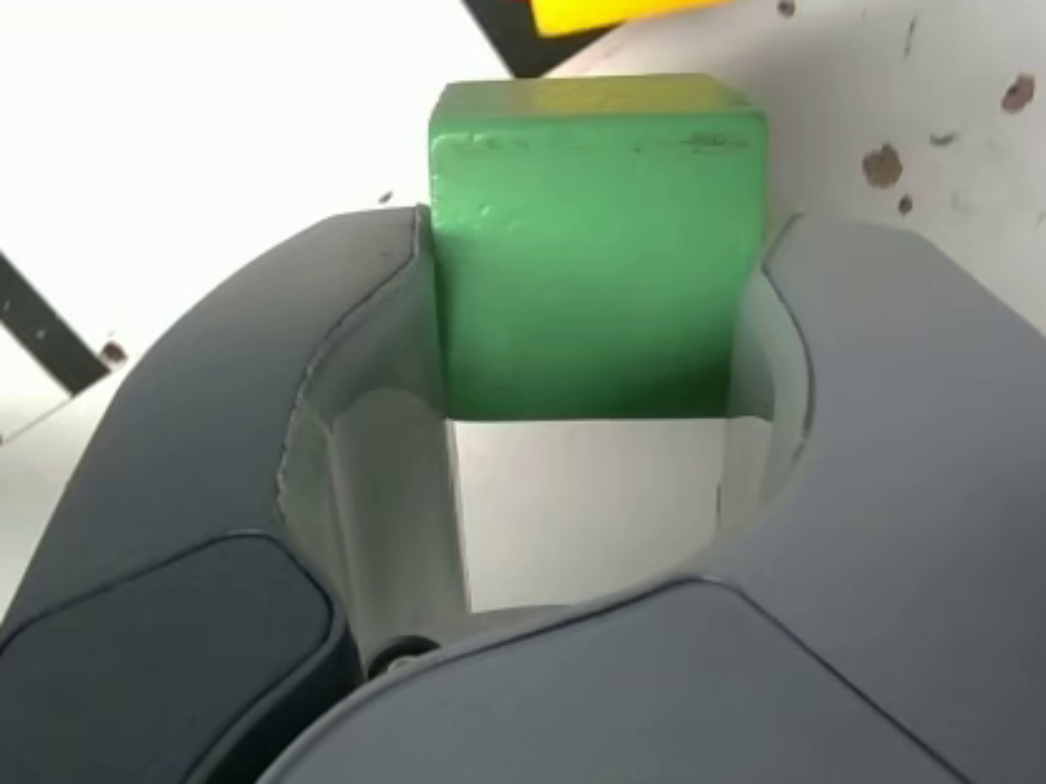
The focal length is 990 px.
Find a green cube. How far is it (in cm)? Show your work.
Location: (596, 202)
Edges: (437, 250), (760, 245)
Apparent span = √((760 - 437)² + (250 - 245)²) = 323 px
Physical span ≈ 3.4 cm
Depth = focal length · physical span / apparent span = 990 · 3.4 / 323 = 10.4 cm
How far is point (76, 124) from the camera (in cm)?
30.1
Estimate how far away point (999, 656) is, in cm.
5.7
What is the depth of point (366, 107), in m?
0.29
